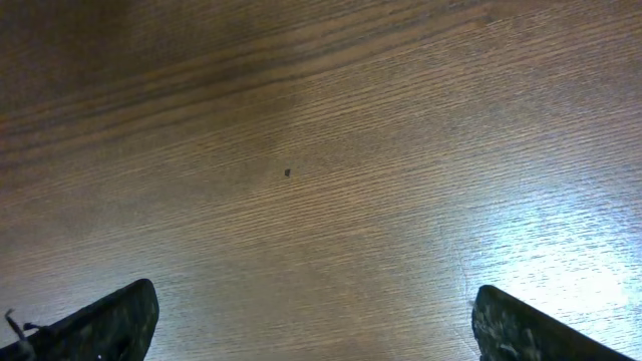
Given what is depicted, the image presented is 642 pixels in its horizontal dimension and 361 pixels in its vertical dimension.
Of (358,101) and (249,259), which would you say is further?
(249,259)

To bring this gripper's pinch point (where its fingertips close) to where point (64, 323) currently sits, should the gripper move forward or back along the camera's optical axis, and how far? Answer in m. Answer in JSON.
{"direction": "back", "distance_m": 0.029}

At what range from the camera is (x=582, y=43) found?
0.593ft

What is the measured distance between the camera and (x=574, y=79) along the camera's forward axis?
0.184m

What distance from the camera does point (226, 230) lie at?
224 mm

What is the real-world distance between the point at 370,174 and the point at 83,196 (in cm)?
20.4

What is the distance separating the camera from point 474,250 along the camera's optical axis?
0.676ft

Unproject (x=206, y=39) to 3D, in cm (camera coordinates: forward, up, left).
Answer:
(20.4, 8.9, 7.1)

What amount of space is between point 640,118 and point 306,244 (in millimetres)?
209

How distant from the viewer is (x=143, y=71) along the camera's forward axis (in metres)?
0.212

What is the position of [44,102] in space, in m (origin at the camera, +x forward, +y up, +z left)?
(0.224, 0.054, 0.190)

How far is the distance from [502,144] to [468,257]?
0.073 metres

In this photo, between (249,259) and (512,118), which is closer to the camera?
(512,118)

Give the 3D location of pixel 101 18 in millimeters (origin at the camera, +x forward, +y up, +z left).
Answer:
(210, 105, 141)

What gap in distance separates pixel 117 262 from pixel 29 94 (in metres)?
0.132

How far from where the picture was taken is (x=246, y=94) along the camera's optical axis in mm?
207

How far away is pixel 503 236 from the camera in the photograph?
0.665 feet

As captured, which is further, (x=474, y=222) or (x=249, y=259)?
(x=249, y=259)

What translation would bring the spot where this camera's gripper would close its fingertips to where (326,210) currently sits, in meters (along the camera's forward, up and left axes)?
(0.118, 0.015, -0.006)

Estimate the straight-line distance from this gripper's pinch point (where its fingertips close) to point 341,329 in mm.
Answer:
149

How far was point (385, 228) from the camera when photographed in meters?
0.210

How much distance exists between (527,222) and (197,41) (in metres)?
0.235

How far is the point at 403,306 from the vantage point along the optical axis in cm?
21.8

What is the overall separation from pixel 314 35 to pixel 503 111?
0.121m

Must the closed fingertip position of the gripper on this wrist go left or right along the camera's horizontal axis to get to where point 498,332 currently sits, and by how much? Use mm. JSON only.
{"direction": "right", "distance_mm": 46}
